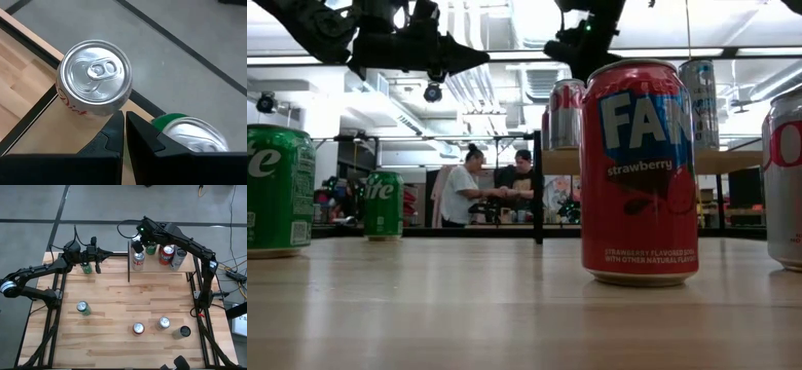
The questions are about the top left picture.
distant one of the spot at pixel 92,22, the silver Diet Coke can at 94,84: the spot at pixel 92,22
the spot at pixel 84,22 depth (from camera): 141cm
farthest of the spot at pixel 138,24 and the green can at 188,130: the spot at pixel 138,24
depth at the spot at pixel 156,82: 140cm
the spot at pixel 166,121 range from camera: 14cm
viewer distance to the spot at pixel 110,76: 13cm
